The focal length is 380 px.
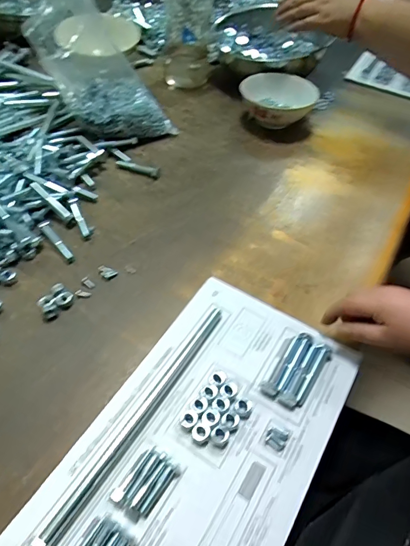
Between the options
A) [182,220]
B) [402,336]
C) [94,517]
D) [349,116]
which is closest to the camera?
[94,517]

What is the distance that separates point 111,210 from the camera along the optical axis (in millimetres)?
542

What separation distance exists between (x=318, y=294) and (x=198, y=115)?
1.445 feet

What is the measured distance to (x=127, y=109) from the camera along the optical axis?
61.2cm

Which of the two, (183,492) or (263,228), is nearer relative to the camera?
(183,492)

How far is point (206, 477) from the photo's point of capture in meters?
0.326

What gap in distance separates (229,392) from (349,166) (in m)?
0.466

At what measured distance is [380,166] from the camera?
2.170ft

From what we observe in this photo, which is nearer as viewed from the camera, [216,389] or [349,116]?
[216,389]

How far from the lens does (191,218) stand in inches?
21.50

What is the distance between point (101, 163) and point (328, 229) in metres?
0.363

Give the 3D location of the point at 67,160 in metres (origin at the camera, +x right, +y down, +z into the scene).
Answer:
(-0.205, -0.167, 0.571)

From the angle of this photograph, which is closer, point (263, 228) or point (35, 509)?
point (35, 509)

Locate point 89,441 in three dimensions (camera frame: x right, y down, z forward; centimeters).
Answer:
(-10.3, 15.1, 33.8)

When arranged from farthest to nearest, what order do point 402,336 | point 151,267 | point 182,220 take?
point 182,220 > point 151,267 > point 402,336

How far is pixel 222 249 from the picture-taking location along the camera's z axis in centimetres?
51.6

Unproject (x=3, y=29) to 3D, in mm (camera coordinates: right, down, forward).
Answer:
(-451, -543, 858)

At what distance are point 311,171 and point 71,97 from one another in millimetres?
404

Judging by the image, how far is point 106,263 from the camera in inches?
18.78

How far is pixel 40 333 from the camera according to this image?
1.339ft

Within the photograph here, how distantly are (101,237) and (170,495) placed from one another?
1.058ft

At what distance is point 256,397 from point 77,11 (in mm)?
614

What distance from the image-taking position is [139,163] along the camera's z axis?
631 mm
